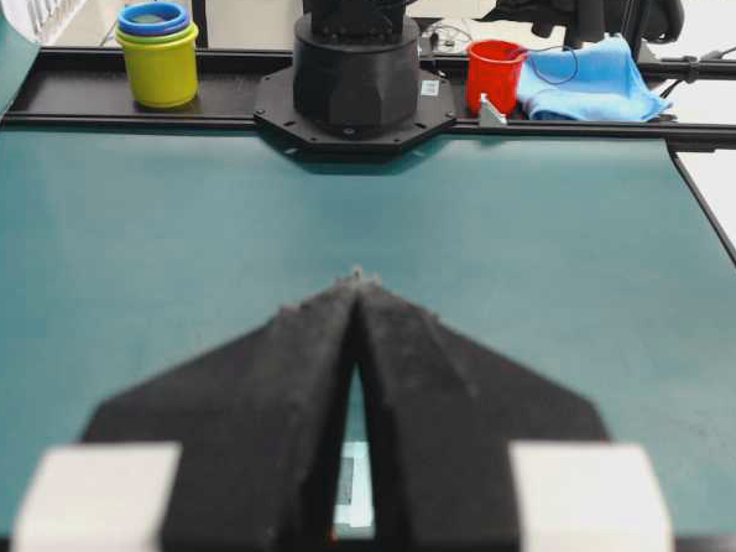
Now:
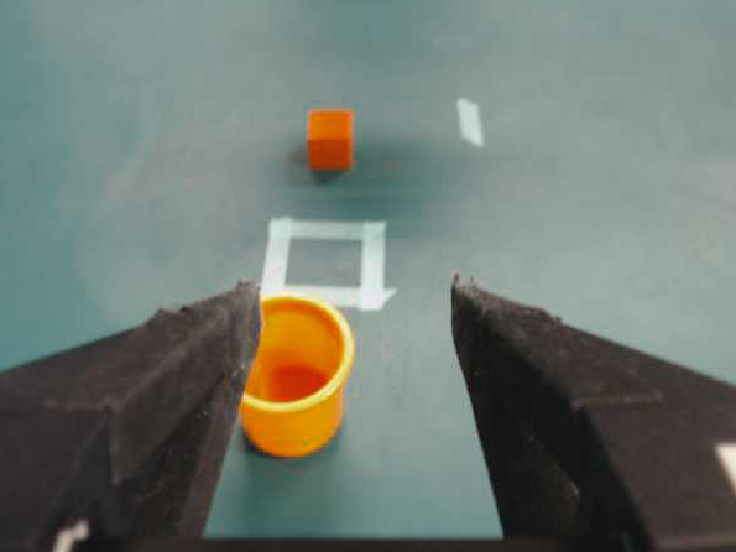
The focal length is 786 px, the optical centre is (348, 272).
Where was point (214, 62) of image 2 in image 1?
[219, 315]
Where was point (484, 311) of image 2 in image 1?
on the gripper
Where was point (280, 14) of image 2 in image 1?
[279, 273]
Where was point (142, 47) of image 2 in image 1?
[155, 300]
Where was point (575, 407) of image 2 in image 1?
on the gripper
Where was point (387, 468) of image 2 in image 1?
out of view
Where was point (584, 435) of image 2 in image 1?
on the gripper
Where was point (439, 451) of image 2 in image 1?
out of view
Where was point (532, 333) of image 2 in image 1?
on the gripper
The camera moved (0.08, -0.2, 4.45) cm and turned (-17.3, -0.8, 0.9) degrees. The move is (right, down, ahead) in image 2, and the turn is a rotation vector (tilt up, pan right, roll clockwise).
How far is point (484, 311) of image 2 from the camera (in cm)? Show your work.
In image 1: it moves with the camera, so can't triangulate
Depth by eye ≈ 13.7 cm
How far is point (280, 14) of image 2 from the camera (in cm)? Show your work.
In image 1: (279, 273)
Lens distortion: small
Corrected for the turn = (279, 273) rotated by (17.3, 0.8, -0.9) degrees = (285, 30)
Shift in y = 30 − 14 = 16 px
Pixels from centre = 30 − 272 = -242 px
Depth = (focal length × move down − pixels from centre × move ahead) / shift = (786 × (-0.2) − (-242) × 4.45) / 16 = (-157.2 − (-1076.9)) / 16 = 919.7 / 16 = 57.5 cm
